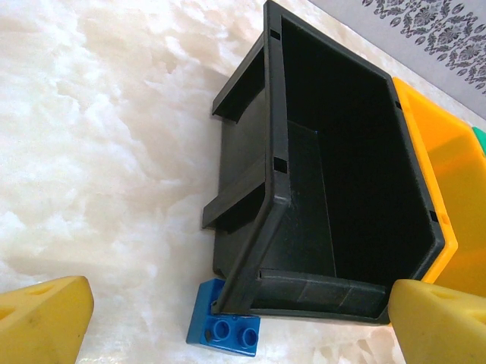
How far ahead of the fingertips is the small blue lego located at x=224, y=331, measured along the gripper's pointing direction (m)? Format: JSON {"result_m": 0.030}
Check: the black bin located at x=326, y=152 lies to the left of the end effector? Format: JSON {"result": false}
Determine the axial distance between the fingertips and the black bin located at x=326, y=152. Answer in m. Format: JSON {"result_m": 0.184}
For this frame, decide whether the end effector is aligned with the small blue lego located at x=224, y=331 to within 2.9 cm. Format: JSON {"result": false}
